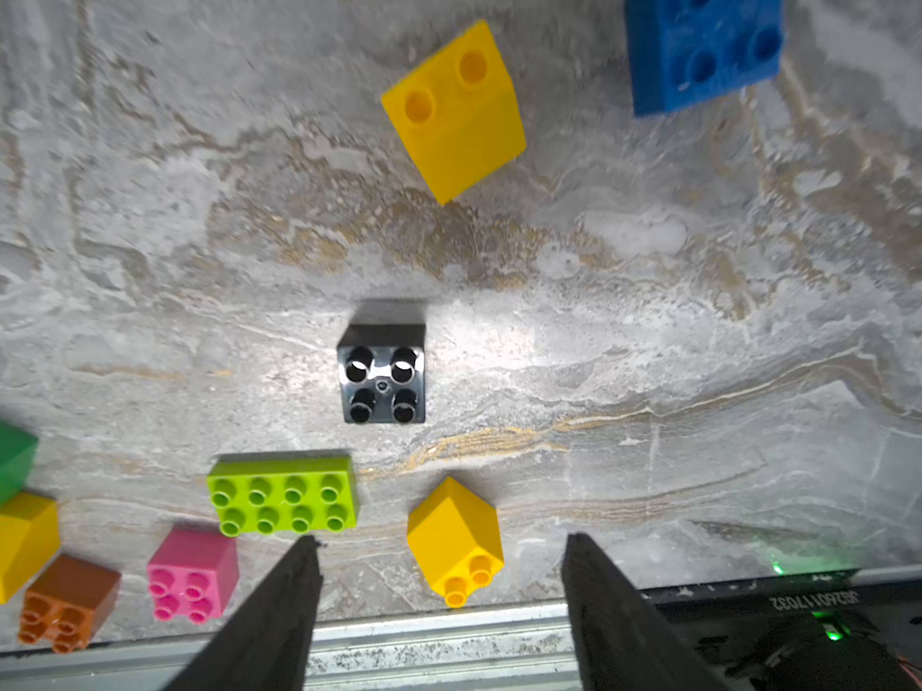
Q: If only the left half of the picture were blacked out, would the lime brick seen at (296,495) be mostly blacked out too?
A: yes
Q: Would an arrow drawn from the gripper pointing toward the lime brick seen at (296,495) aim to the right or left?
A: left
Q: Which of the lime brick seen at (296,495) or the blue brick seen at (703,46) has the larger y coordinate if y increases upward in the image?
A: the blue brick
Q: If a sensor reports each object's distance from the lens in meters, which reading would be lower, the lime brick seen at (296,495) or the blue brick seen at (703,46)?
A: the blue brick
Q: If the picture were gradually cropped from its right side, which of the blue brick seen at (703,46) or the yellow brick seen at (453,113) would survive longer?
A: the yellow brick
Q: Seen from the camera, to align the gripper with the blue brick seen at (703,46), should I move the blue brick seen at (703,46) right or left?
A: left
